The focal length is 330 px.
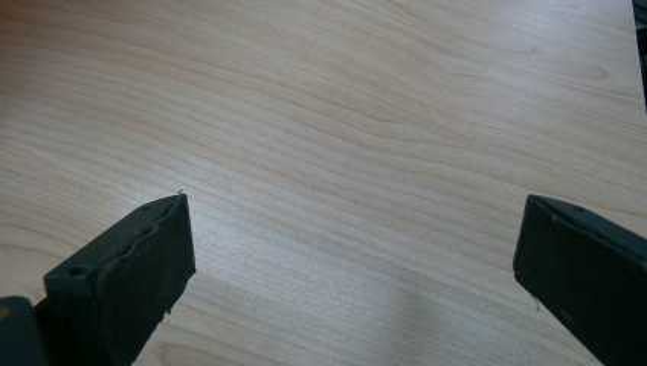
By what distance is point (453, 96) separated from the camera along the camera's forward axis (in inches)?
7.06

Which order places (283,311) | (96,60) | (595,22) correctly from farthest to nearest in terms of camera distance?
(595,22) → (96,60) → (283,311)

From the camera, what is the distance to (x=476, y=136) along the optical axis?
16.8cm

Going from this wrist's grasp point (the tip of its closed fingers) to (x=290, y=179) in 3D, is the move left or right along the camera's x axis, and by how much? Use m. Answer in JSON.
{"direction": "left", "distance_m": 0.023}

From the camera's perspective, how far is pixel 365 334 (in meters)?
0.12

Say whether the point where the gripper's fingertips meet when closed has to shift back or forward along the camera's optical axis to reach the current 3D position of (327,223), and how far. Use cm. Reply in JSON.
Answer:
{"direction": "forward", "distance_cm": 2.7}

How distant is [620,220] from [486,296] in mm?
81

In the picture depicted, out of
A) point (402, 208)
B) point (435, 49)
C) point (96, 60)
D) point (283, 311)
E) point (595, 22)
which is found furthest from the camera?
point (595, 22)

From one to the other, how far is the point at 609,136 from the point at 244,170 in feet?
0.63

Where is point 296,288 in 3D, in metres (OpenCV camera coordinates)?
(-0.010, 0.040, 0.126)

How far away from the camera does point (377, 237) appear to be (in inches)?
5.47

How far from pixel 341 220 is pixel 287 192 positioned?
2.6cm

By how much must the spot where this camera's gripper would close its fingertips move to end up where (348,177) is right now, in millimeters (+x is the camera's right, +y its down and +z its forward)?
(3, -9, 38)

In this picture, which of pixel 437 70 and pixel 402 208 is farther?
pixel 437 70

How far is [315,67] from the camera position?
0.18m

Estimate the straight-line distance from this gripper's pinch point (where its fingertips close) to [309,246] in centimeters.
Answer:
3.2

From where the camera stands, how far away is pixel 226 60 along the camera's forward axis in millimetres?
176

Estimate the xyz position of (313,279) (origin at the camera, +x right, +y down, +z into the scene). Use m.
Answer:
(-0.004, 0.038, 0.128)

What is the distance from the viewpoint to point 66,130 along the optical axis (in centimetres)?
14.8

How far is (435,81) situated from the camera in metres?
0.18

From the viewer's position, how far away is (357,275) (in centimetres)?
13.1

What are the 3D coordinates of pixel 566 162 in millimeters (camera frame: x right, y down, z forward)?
(123, -10, 166)

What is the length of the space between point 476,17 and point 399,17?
53 mm

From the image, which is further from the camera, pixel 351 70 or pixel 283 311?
pixel 351 70

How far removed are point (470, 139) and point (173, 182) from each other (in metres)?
0.14

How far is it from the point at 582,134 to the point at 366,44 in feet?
0.41

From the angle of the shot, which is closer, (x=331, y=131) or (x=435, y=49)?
(x=331, y=131)
